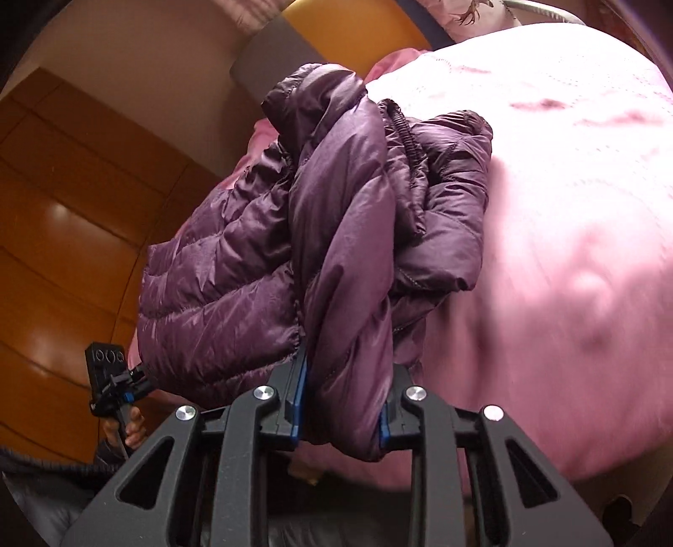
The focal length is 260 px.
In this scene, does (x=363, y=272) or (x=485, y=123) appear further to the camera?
(x=485, y=123)

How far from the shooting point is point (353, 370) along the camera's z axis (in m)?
0.080

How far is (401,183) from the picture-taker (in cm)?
9.9

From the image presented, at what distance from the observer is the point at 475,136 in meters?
0.127

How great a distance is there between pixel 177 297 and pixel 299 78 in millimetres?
160

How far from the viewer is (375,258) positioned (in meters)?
0.084

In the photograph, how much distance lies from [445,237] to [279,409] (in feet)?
0.296

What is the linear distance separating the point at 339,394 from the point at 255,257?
0.089 meters

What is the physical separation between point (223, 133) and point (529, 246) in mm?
1740

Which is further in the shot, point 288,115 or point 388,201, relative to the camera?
point 288,115

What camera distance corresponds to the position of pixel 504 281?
0.339ft

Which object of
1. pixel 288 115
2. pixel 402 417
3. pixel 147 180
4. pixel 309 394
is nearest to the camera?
pixel 402 417

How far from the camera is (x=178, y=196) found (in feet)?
4.543

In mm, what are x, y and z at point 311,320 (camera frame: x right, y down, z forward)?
(-9, 14, 90)

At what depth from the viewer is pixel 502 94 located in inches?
6.02

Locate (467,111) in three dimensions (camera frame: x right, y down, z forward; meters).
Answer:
(0.088, -0.114, 0.128)

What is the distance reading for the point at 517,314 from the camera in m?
0.094

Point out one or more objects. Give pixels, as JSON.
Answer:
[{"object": "yellow-and-grey headboard", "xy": [348, 25]}, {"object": "pink bedspread", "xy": [567, 210]}]
